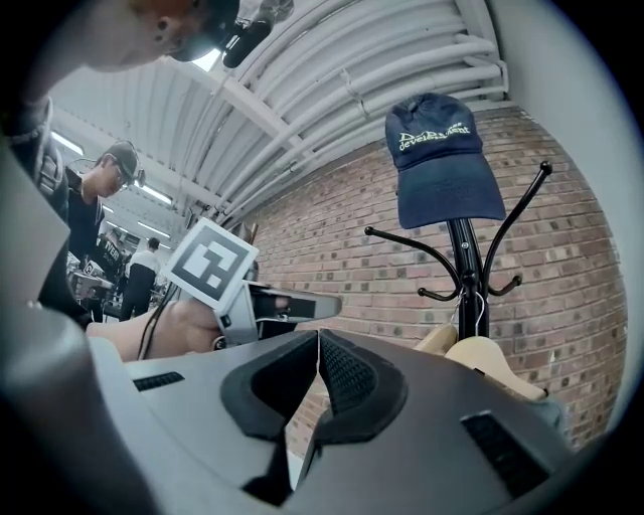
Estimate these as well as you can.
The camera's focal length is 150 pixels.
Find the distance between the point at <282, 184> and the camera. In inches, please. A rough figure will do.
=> Approximately 63in.
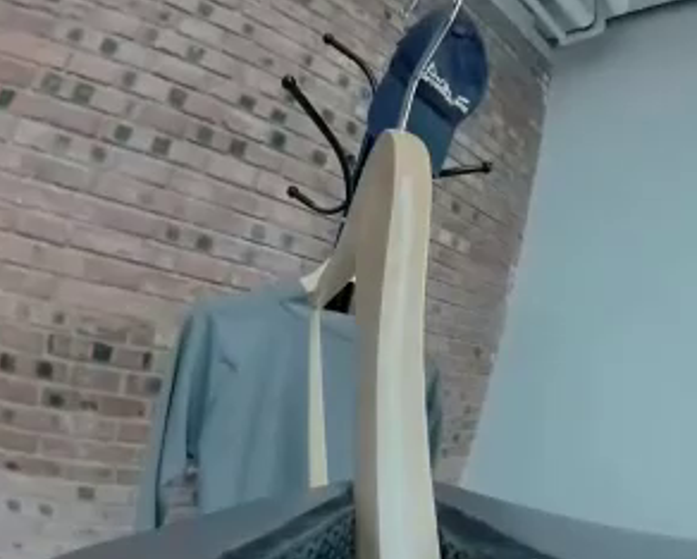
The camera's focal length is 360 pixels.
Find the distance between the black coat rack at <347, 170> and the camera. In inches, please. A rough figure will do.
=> Approximately 24in.
